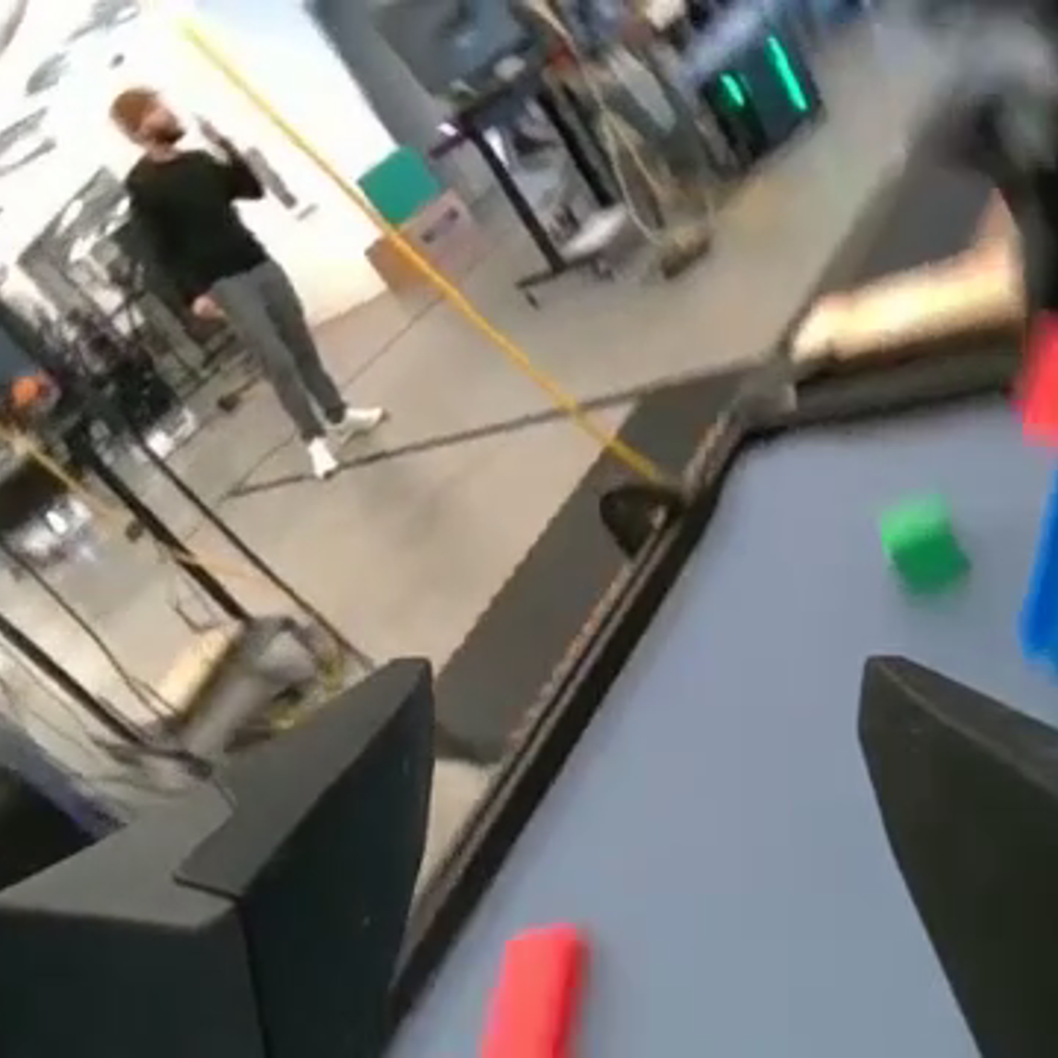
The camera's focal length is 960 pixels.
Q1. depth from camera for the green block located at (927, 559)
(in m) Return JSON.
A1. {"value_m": 0.431}

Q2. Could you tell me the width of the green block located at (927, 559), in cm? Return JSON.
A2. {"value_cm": 3.0}

